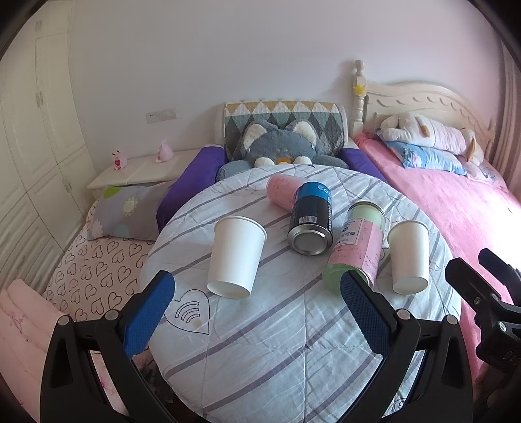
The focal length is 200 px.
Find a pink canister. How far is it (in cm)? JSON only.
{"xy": [282, 194], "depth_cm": 34.5}
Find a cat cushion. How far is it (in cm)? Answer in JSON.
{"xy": [283, 146], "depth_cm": 91.4}
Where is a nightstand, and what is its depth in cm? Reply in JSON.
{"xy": [143, 171], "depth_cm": 115.7}
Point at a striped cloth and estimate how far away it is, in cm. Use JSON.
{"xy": [277, 351], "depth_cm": 18.0}
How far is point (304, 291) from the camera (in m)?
0.240
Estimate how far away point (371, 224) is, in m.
0.237
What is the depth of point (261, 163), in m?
0.916
